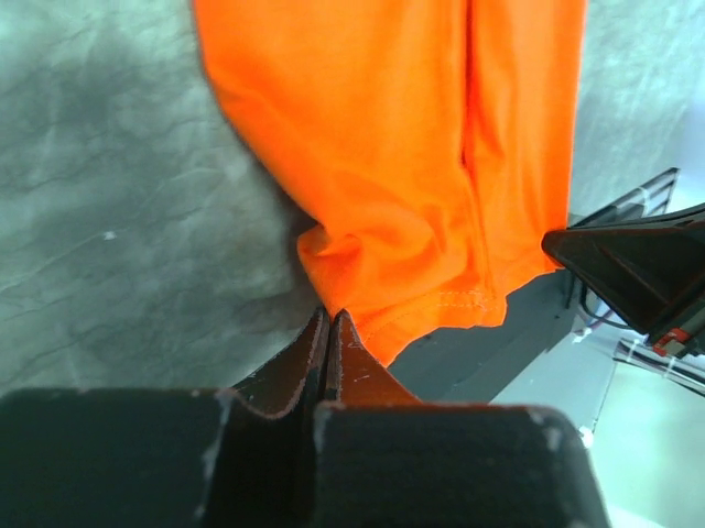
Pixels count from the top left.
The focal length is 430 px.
Query: depth of the cloth @ (386, 144)
Result: 6.8in.
Query: whether the spot at (267, 455) is farther from the viewer than the spot at (512, 278)
Answer yes or no.
Result: No.
Query: What's the z-distance of the spot at (412, 26) from the camera?
Result: 6.6in.
Query: How far away from the viewer does the spot at (586, 415) sit?
Result: 28.9in.
Query: Say the depth of the spot at (420, 163).
Result: 7.5in.
Query: Where along the depth axis is the spot at (151, 184), counting from the camera?
Result: 4.6in.
Query: Given 9in, is the spot at (251, 337) nearer the camera than that? Answer yes or no.
Result: Yes.
